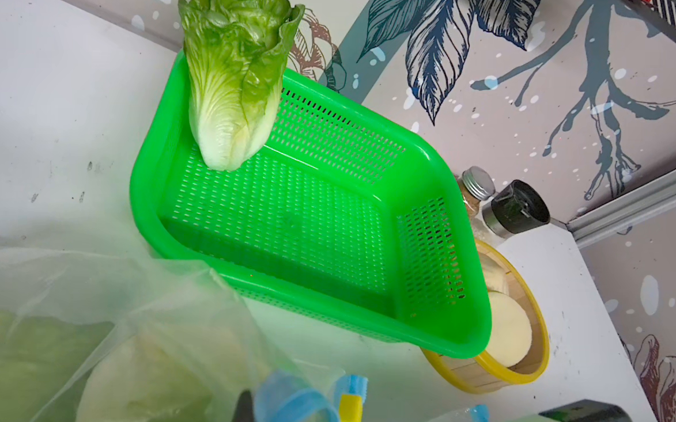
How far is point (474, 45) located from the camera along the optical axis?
2.049 ft

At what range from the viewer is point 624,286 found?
88.6 cm

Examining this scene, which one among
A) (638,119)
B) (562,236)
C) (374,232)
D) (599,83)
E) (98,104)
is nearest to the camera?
(98,104)

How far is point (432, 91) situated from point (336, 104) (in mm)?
255

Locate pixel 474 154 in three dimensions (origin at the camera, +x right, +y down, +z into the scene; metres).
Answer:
(0.243, -0.104, 0.797)

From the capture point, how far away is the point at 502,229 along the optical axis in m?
0.571

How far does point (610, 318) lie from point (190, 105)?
88.7cm

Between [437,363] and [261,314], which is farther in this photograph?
[437,363]

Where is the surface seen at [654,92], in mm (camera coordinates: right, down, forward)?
(492, -183, 737)

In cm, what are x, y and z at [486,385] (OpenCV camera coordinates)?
(15.9, 18.3, 50.0)

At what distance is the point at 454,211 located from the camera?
1.686ft

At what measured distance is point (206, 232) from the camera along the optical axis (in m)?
0.394

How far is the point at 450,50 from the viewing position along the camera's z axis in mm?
625

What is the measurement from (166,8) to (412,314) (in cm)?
49.9

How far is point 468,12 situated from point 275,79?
0.357 meters

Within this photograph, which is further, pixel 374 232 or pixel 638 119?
pixel 638 119

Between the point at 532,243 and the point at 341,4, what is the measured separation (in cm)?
53.1

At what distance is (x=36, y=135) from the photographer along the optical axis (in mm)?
329

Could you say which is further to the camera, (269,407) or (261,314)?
(261,314)

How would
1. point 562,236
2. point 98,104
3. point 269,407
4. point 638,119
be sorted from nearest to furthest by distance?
1. point 269,407
2. point 98,104
3. point 638,119
4. point 562,236

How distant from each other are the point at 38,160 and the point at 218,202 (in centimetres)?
18.5

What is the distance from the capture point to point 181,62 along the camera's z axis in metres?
0.342

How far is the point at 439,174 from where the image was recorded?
54.0 cm
